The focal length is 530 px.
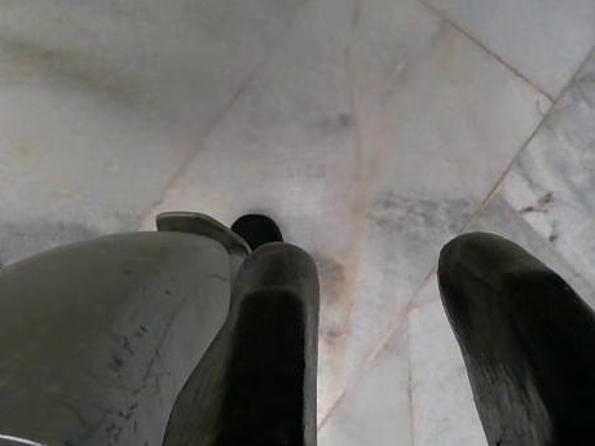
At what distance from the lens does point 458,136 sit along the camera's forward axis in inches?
24.88

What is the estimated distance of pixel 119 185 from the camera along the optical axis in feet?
2.068

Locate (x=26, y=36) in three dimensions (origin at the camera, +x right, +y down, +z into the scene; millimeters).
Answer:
(-312, -215, 629)

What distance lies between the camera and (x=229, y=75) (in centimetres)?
62.7

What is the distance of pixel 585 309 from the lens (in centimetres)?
7.0

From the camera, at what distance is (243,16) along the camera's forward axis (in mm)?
626

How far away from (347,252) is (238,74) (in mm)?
248

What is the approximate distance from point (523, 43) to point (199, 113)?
401mm

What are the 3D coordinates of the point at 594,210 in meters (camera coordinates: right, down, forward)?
(0.376, -0.017, 0.640)

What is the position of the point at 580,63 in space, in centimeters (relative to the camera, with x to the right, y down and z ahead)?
(35.0, -19.7, 63.4)

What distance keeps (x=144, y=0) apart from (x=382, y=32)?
280 mm

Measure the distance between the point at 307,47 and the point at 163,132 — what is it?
197 mm

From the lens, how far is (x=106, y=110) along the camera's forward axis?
0.629 meters

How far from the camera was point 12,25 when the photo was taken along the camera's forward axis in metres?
0.630

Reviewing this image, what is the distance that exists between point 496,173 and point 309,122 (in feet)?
0.780

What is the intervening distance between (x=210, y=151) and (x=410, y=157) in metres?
0.240

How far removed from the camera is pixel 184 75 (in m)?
0.628

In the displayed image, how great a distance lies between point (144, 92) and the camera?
62.8cm
